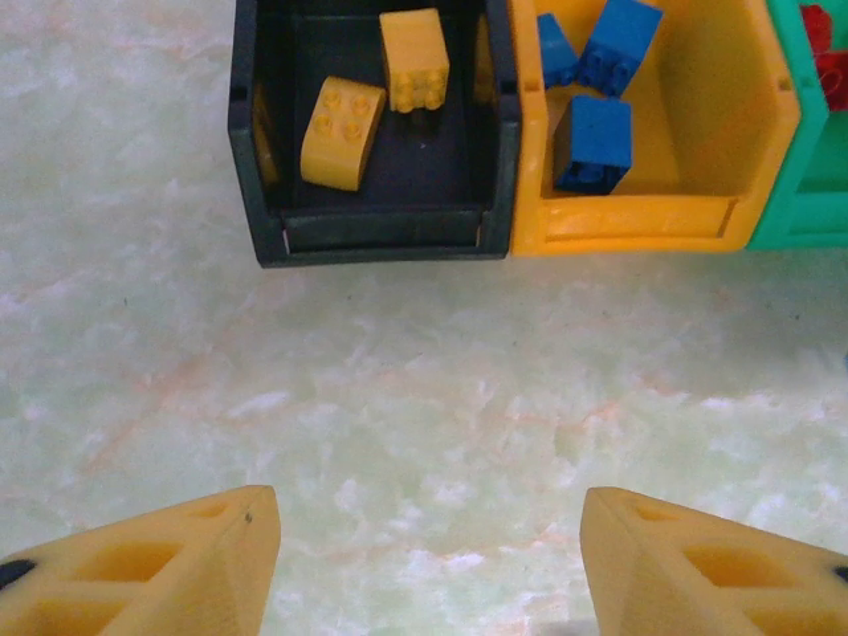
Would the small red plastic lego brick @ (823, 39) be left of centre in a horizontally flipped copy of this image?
Yes.
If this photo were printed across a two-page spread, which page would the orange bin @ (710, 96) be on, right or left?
Right.
